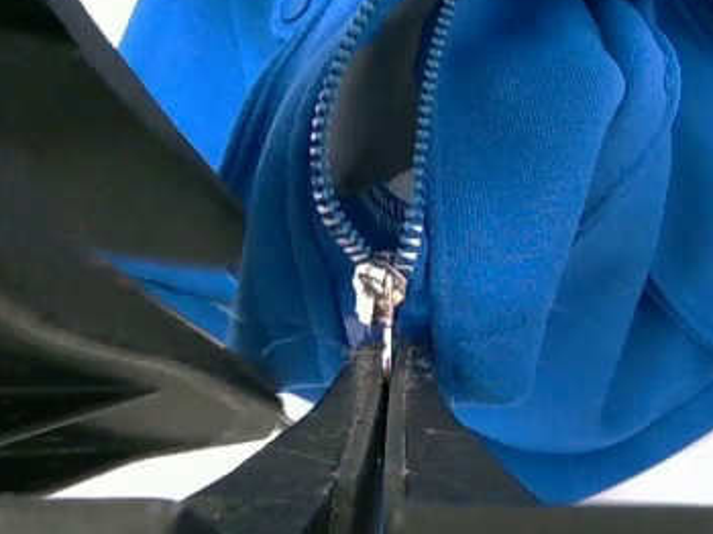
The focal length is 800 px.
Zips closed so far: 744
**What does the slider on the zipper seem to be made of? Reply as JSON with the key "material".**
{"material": "metal"}

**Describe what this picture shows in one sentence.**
Dark gripper fingers are at the pull of a partly open zipper on a blue fabric garment, with a blurry black shape on the left.

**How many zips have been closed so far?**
744 zips

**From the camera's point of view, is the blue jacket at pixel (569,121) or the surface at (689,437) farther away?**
the surface at (689,437)

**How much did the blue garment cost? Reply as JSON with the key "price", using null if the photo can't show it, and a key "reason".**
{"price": null, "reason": "The photo does not show what the garment cost."}

